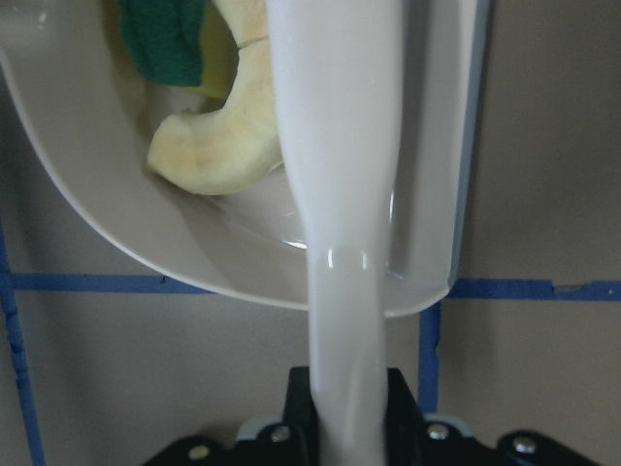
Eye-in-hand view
Point 374,425 lies at roughly 13.1cm from the camera.
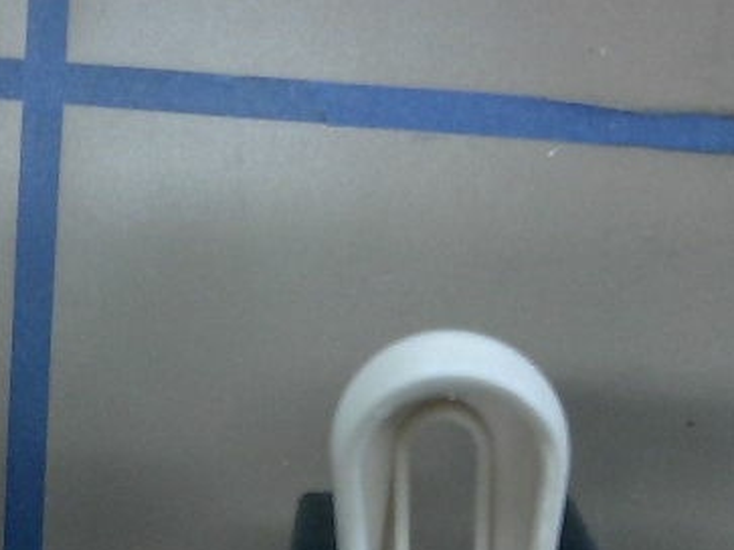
Point 199,152 lies at roughly 23.1cm from the camera.
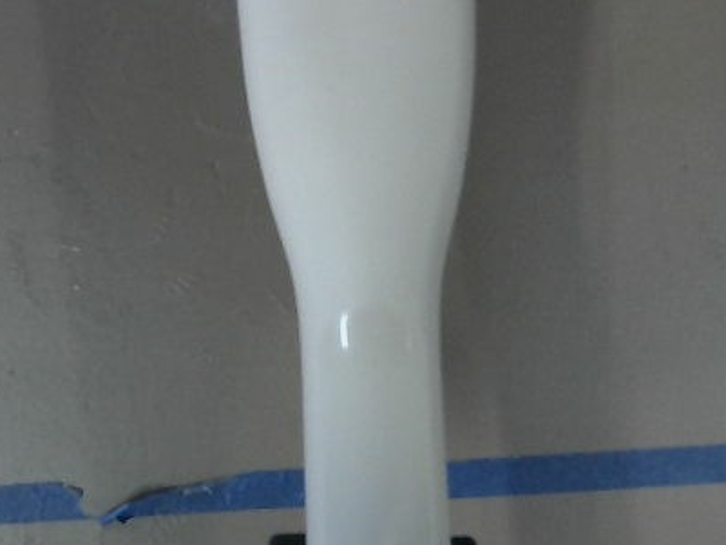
Point 274,47 lies at roughly 13.8cm from the camera.
